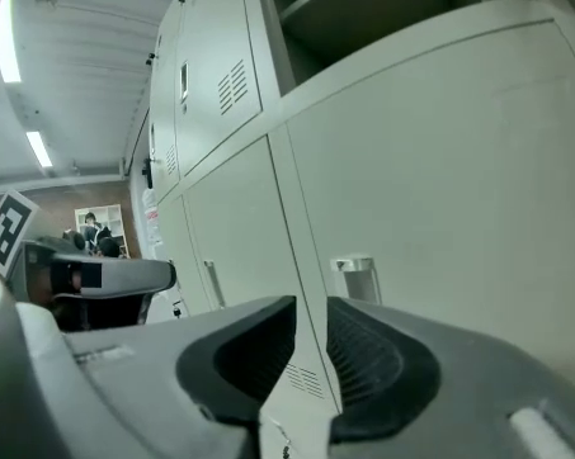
point 485,156 further from lens than point 315,302 -> No.
Depth-wise, which is further back, point 385,113 or point 211,140? -> point 211,140
Please tell me whether point 240,116 or point 433,65 is farther from the camera. -> Point 240,116 is further.
Tell me the distance from the camera to point 409,86. -> About 10.0 centimeters from the camera.
How distant is point 240,116 from point 485,156? -> About 26.6 centimeters apart.
